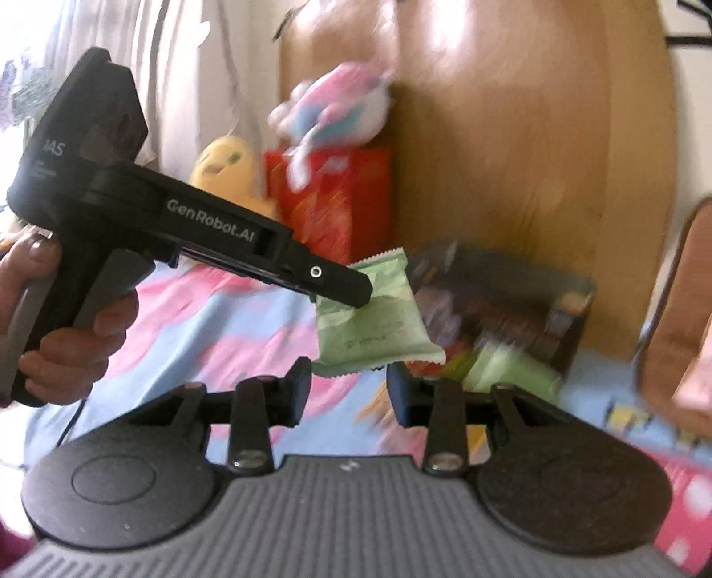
Query: Estimate the distance from the camera to the dark box. [cm]
Result: About 27.5 cm.
Query: Point to a patterned bedsheet, then give the depth in cm.
Result: (214, 329), 36.1 cm
Query: closest to cam between the surface at (101, 501) and the surface at (350, 122)?
Result: The surface at (101, 501).
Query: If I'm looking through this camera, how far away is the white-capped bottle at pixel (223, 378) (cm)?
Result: Not in the image.
Query: Distance of the surface at (598, 86) relative to the surface at (480, 371) (cm)?
Result: About 31.6 cm.
